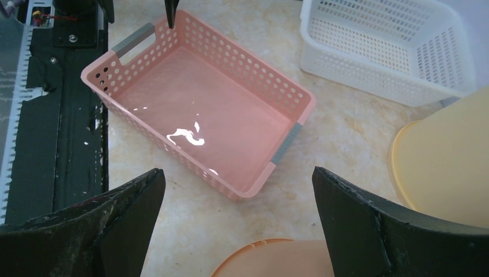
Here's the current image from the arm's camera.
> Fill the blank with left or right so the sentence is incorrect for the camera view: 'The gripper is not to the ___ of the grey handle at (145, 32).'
Right
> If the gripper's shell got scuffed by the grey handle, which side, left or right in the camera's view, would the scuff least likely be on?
Right
